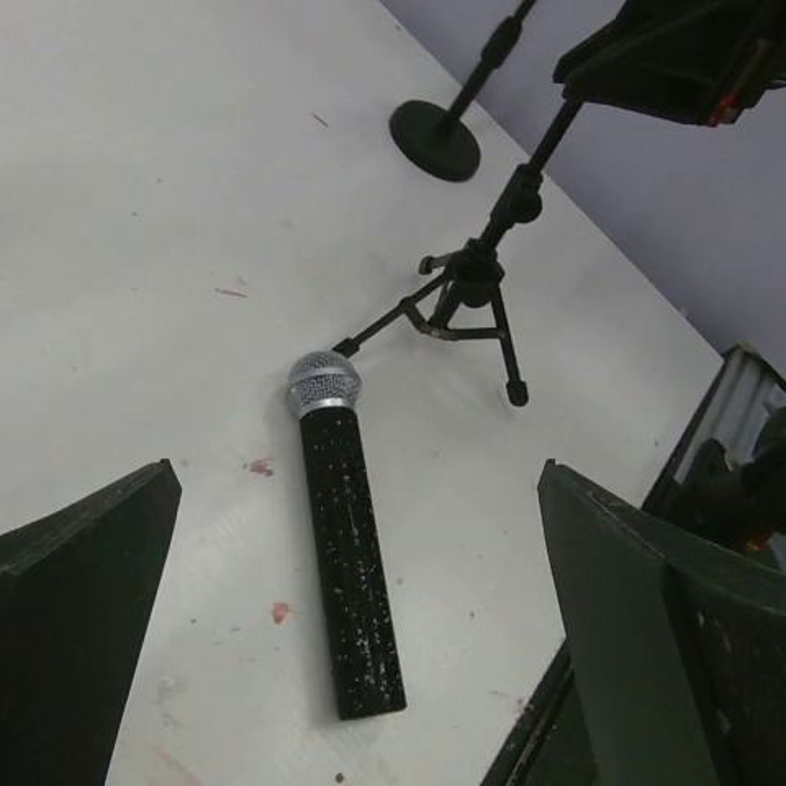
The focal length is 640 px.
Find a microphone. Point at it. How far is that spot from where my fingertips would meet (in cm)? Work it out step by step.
Where the fingertips would meet: at (356, 481), depth ≈ 14.9 cm
Microphone: at (323, 392), depth ≈ 42.0 cm
Ahead = object depth − fingertip depth = 42.0 − 14.9 = 27.1 cm
Right of the fingertips ≈ -3.3 cm
Down from the fingertips ≈ -2.4 cm
Straight-line distance = √(ahead² + right² + down²) = √(27.1² + (-3.3)² + (-2.4)²) = 27.4 cm
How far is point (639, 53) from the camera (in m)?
0.333
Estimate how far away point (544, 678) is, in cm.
44.2
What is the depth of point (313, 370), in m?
0.426
